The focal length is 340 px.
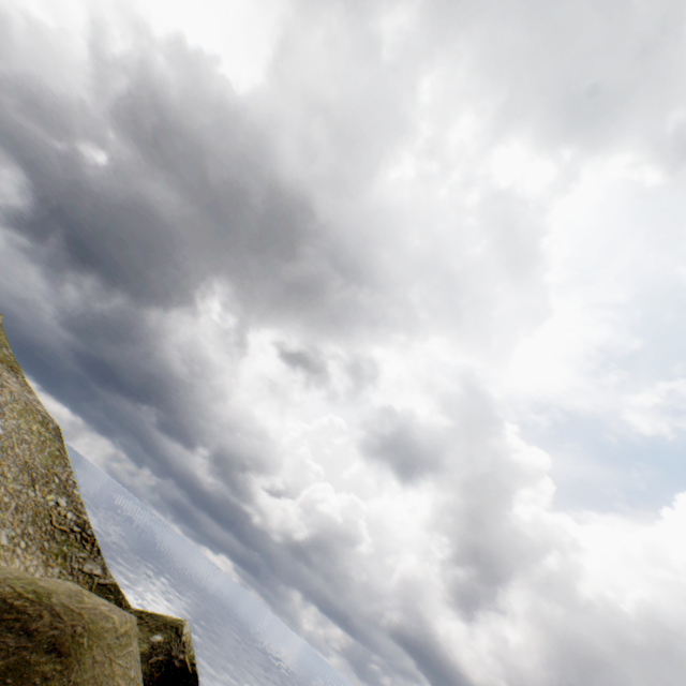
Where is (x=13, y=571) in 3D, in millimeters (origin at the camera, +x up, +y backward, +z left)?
(-11092, -16625, 15976)

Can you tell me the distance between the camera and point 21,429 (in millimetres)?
36812

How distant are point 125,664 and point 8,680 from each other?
15.9ft

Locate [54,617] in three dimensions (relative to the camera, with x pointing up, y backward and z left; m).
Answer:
(-10.60, -13.23, 11.14)

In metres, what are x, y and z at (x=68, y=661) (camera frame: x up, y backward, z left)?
(-11.33, -12.19, 9.77)

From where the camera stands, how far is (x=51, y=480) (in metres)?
37.3

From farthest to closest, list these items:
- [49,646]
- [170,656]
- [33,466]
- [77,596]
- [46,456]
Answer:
[46,456]
[33,466]
[170,656]
[77,596]
[49,646]

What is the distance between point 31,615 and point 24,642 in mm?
1199

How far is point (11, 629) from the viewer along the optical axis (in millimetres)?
12148

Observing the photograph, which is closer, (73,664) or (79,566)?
(73,664)

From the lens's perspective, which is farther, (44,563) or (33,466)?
(33,466)

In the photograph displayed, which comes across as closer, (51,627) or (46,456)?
(51,627)

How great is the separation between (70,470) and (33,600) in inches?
1365

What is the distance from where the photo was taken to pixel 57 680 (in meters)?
11.6

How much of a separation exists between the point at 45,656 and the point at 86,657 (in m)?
1.48

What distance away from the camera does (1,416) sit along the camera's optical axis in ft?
112

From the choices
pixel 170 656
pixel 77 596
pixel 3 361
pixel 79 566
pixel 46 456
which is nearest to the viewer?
pixel 77 596

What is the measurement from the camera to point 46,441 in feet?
134

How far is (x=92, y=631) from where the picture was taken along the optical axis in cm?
1388

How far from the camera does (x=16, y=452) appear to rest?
33875 millimetres

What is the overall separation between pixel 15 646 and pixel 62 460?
37.3 metres

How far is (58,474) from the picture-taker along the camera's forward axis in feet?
127

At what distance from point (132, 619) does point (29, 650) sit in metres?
5.15
